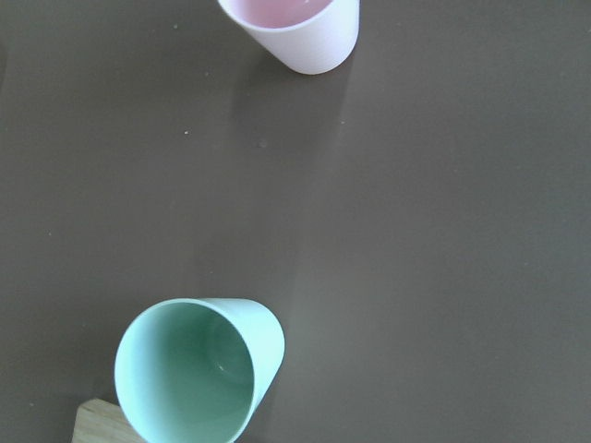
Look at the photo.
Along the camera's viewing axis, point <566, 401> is 24 cm out.
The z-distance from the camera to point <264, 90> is 30 cm.
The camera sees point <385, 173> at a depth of 27 cm.
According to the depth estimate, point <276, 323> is 28 cm from the camera.
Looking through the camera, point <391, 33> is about 28 cm away.
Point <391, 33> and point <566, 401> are 24 cm apart.
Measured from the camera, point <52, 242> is 33 cm away.
